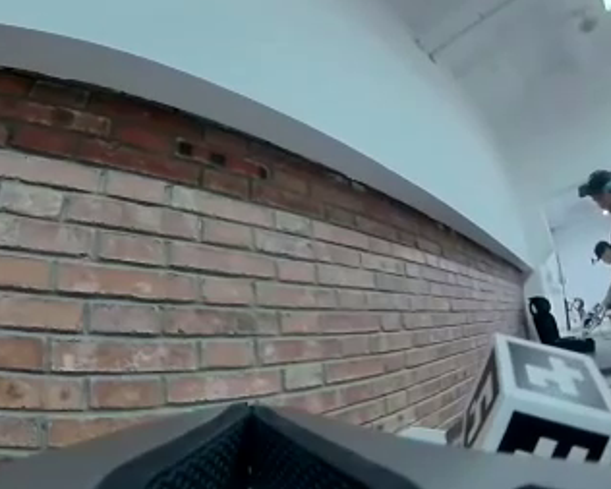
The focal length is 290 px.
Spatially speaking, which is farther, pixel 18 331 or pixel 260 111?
pixel 260 111

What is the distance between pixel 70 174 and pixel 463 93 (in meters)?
3.01

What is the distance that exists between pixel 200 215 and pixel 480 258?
5.778 ft

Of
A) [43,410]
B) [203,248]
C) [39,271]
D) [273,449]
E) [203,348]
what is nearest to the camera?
[273,449]

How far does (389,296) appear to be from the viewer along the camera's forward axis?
925mm

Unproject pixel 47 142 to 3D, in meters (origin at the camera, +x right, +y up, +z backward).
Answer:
(-0.443, 0.192, -0.378)

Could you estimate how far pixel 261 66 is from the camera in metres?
0.60

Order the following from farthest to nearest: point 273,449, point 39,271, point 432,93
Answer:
point 432,93
point 39,271
point 273,449

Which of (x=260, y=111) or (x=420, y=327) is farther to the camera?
(x=420, y=327)

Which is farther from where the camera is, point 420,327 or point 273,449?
point 420,327

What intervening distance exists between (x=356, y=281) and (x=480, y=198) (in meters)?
1.15

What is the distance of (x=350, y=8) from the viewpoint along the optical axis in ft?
4.01

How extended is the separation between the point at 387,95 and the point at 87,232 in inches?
42.76

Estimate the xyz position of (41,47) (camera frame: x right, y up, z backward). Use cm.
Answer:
(-41.1, 34.1, -30.9)

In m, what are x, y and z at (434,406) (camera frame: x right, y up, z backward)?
(0.495, -0.587, -0.983)

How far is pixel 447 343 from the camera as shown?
3.791 ft

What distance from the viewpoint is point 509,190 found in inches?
100.34

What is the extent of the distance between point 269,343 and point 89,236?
0.40 m

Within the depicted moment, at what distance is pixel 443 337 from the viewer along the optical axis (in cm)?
114.0

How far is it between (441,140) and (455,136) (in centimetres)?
33.2

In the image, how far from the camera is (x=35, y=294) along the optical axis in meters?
0.32

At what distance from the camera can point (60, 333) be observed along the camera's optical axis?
1.072 feet

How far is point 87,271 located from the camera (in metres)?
0.38
